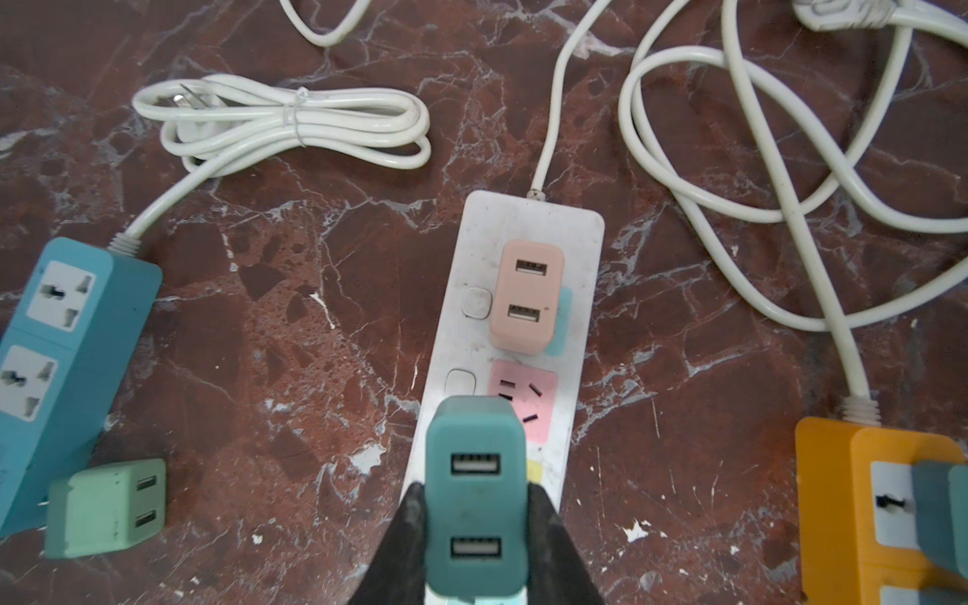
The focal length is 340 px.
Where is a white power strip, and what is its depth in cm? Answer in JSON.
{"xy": [499, 219], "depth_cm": 19.1}
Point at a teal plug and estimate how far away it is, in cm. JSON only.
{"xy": [475, 557], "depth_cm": 8.3}
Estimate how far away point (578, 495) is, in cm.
19.4
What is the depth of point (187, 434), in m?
0.216
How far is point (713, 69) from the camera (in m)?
0.228
